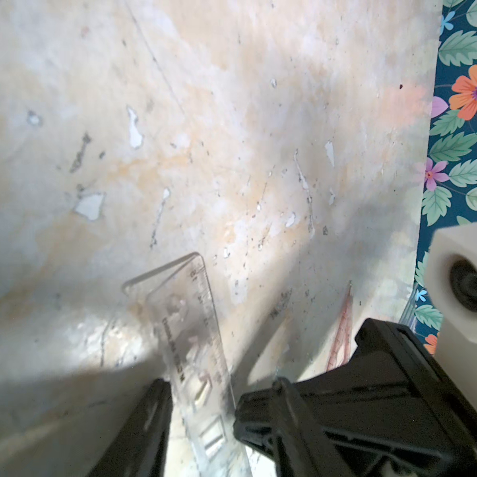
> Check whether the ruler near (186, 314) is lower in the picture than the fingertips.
no
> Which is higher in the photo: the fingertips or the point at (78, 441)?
the fingertips
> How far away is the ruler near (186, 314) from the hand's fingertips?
about 2.9 centimeters
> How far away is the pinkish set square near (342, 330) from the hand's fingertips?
about 19.0 centimeters
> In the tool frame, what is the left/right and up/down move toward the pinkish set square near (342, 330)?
right by 11.1 centimeters, down by 9.4 centimeters
